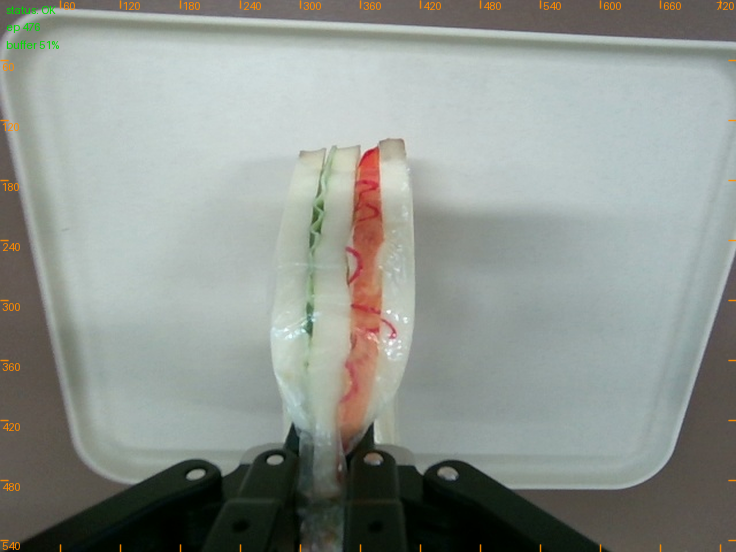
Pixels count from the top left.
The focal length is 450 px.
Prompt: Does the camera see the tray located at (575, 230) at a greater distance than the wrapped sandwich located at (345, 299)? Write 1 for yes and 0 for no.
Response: 1

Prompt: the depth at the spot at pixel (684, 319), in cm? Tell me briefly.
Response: Around 26.7cm.

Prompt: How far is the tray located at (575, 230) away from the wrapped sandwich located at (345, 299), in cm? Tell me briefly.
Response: That's roughly 17.1cm.

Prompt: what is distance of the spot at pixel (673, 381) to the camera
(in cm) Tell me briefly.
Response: Estimated at 28.1cm.

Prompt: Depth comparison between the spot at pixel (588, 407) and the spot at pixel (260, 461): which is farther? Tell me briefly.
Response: Probably the spot at pixel (588, 407).

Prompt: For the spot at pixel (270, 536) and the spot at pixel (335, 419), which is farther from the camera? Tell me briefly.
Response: That's the spot at pixel (335, 419).

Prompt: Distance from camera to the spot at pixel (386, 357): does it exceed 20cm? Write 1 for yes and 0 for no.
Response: 0

